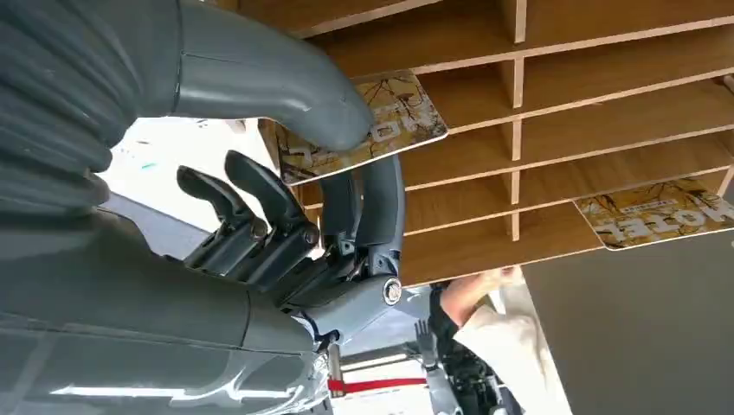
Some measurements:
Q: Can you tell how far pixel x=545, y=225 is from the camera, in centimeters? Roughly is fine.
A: 20 cm
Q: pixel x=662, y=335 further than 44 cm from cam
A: No
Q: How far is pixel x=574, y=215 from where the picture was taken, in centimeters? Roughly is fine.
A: 20 cm
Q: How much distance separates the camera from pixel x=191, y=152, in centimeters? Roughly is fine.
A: 28 cm
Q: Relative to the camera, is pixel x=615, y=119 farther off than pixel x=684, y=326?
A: No
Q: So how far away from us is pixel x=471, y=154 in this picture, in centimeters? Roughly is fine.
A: 17 cm
